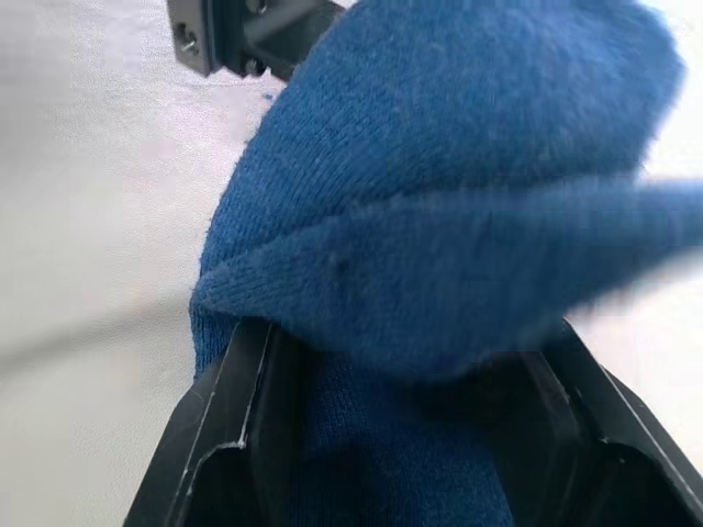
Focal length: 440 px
Estimate depth: the spot at (x=412, y=35).

The camera is 2.4 inches from the spot at (x=412, y=35).

Would the spot at (x=479, y=184) be more than 1 inch from the camera in this shot?

Yes.

How distant is the spot at (x=357, y=97) from the spot at (x=412, y=35)?

Approximately 0.4 inches.

Checking: how far is the spot at (x=214, y=344) from my camera right now?

Depth: 3.0 inches.

Depth reading at the spot at (x=326, y=135)?

The spot at (x=326, y=135) sits about 2.5 inches away.

Camera-to-spot at (x=459, y=481) range?

3.1 inches from the camera.

Could you estimate how far the spot at (x=357, y=97) is from the camera?

I'd estimate 2.5 inches.

